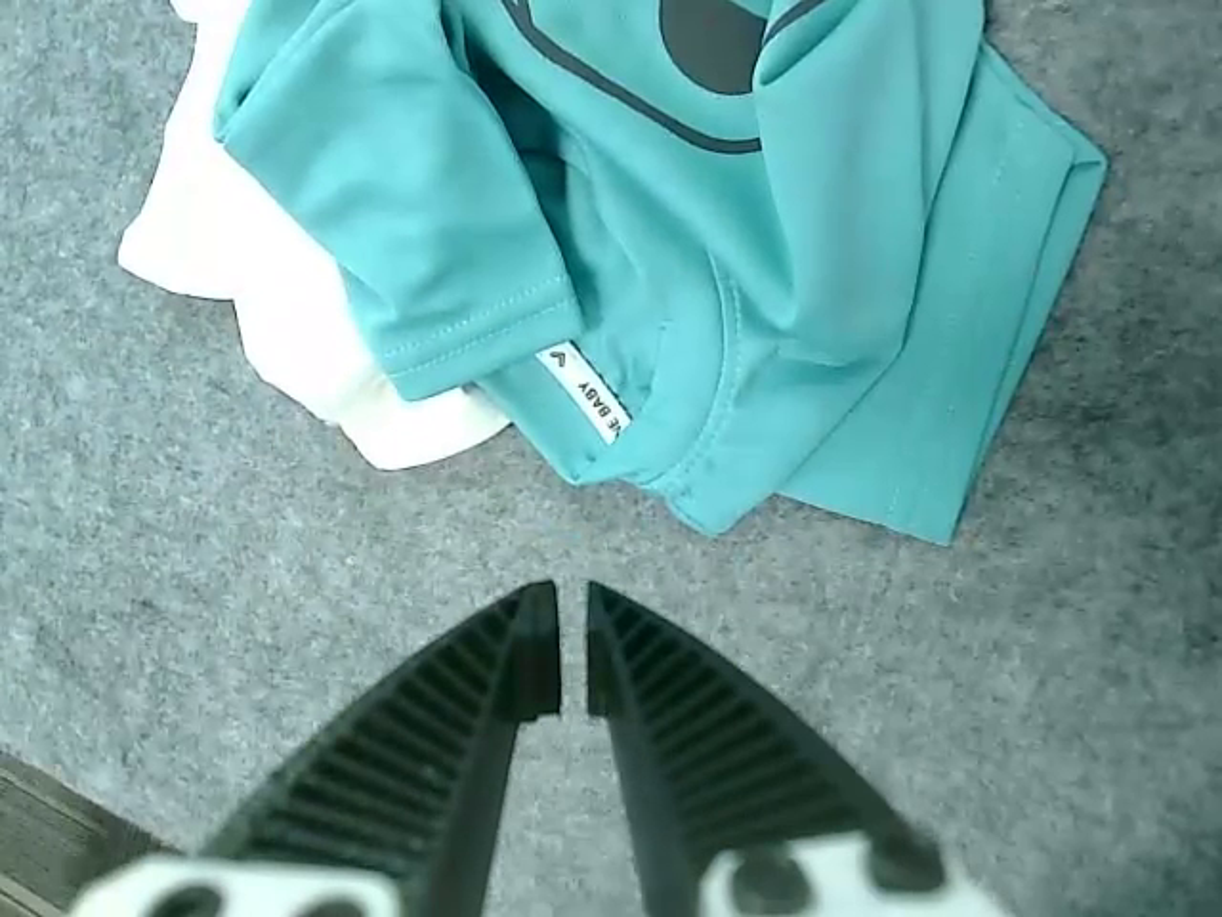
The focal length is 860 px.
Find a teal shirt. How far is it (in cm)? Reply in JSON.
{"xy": [795, 218], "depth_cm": 20.8}
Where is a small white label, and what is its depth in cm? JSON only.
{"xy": [566, 363], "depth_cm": 25.2}
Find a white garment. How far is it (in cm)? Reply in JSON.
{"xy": [210, 237], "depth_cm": 26.2}
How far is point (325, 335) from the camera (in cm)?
24.0
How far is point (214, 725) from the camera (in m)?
0.295
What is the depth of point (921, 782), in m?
0.244
